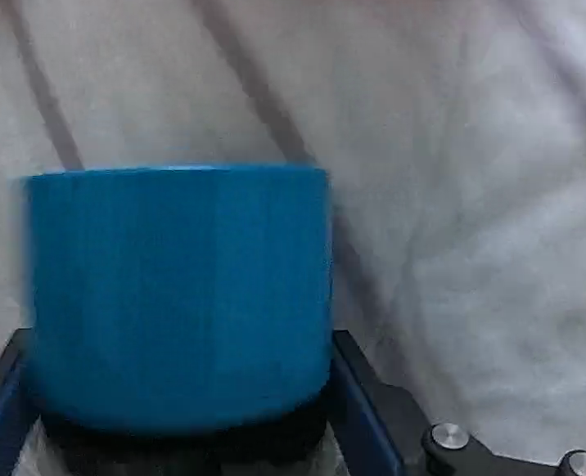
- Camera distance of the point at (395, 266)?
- It's 10.9 cm away.
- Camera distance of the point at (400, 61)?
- It's 10.4 cm away.
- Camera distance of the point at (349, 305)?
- It's 11.2 cm away.
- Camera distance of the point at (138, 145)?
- It's 12.3 cm away.
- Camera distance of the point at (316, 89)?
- It's 11.0 cm away.
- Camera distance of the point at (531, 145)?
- It's 9.8 cm away.
